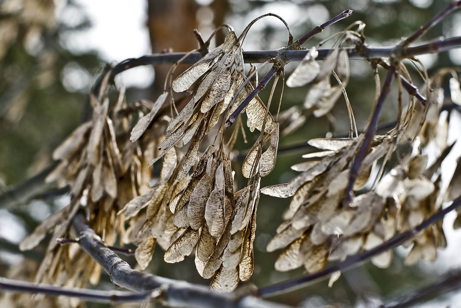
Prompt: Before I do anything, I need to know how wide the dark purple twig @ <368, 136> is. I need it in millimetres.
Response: About 4 mm, judging by the image.

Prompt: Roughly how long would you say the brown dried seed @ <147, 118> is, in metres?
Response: I'd say 0.038 m.

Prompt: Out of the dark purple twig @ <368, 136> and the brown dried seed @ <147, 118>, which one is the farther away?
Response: My answer is the brown dried seed.

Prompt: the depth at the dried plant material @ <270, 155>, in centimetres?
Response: Estimated at 41.5 cm.

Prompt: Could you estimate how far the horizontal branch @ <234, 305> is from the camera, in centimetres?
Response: Its depth is about 32.2 cm.

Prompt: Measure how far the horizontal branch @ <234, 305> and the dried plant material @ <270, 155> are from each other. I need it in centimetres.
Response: 11.9 cm

